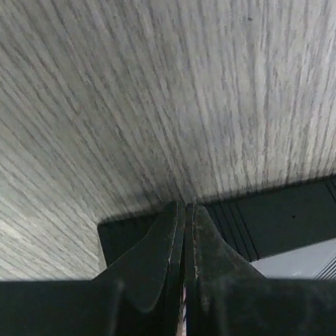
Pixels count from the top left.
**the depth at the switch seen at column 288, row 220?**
approximately 16.0 centimetres

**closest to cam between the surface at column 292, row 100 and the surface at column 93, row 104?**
the surface at column 93, row 104

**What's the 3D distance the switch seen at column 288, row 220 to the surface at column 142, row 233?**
approximately 5.4 centimetres

